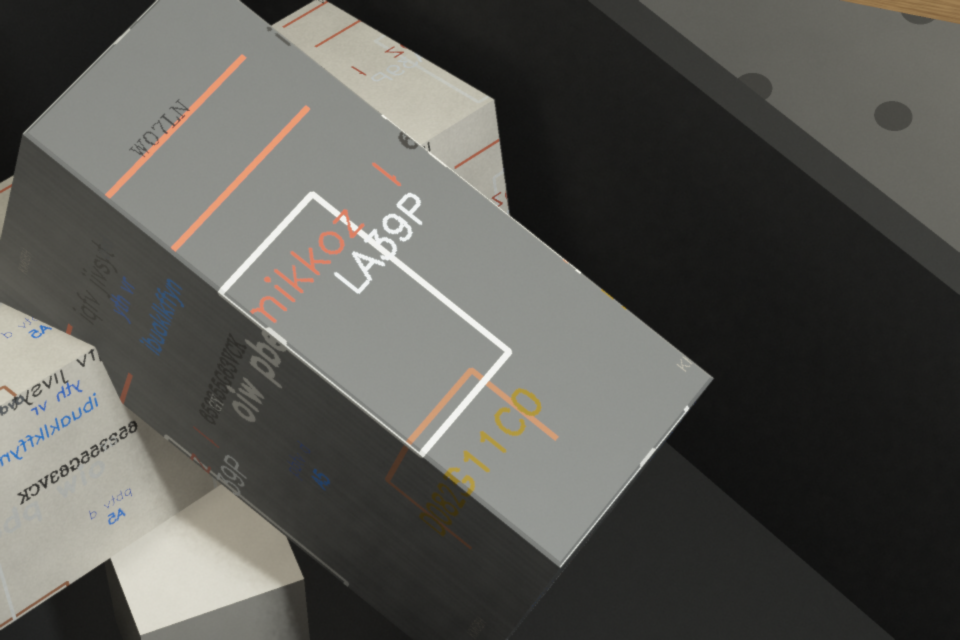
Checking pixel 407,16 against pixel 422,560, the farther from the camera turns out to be pixel 407,16.
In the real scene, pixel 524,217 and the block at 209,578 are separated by 0.152m, point to point.
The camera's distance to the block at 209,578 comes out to 0.840m.
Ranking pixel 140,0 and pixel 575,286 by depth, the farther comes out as pixel 140,0.
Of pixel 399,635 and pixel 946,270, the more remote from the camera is pixel 399,635.
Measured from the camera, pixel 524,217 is 0.918m away.
